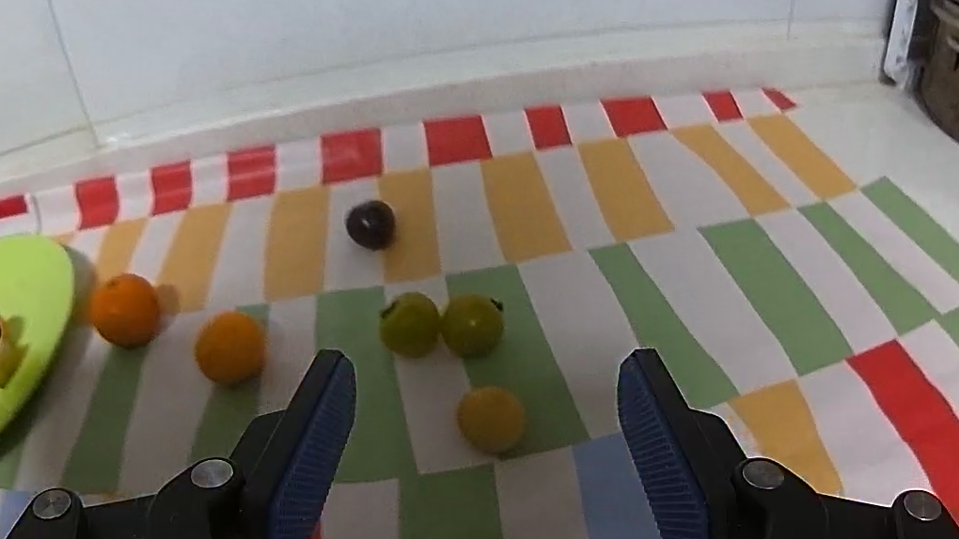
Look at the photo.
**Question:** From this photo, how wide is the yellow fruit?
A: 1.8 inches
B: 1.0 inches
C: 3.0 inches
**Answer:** B

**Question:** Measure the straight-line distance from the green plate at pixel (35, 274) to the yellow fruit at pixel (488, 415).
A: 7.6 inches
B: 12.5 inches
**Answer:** B

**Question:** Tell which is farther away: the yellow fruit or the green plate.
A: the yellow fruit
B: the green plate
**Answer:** B

